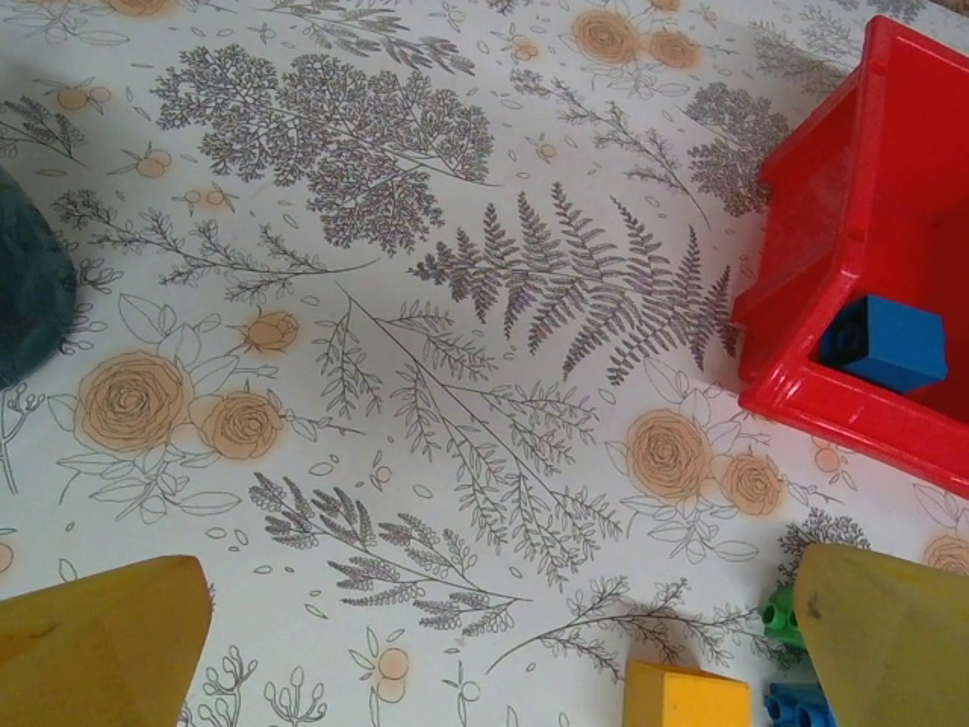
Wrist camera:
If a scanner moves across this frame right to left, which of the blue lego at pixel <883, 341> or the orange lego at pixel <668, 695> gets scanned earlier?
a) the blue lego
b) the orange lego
a)

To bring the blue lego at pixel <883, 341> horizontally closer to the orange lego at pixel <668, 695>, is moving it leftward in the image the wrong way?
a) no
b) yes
a)

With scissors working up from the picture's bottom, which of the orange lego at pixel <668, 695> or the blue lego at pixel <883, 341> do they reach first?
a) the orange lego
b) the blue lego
a)

